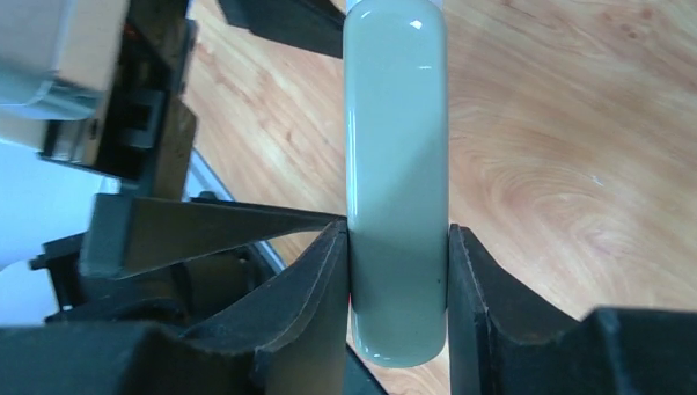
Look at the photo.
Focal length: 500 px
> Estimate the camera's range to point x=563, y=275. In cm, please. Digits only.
25.7
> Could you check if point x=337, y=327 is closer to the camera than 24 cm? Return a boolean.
true
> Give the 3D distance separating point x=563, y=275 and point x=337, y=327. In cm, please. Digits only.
18.9
